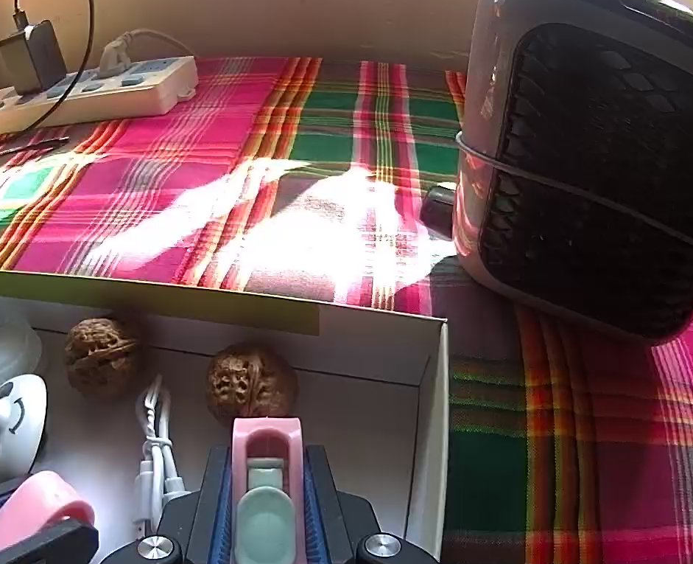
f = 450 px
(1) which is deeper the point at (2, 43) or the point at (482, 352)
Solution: point at (2, 43)
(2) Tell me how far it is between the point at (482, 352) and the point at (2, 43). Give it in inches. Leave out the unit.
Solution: 17.3
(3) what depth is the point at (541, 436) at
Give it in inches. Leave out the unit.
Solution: 5.5
